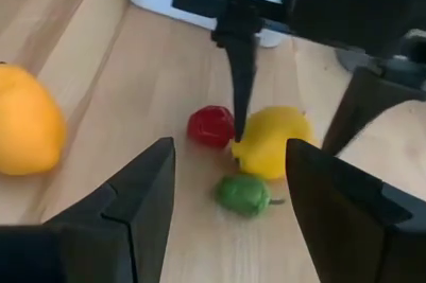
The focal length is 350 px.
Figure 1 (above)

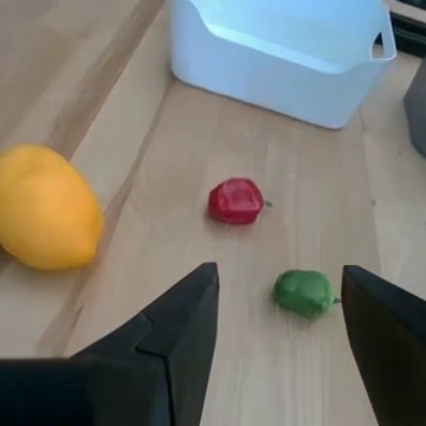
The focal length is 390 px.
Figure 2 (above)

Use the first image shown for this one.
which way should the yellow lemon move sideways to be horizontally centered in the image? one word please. Right
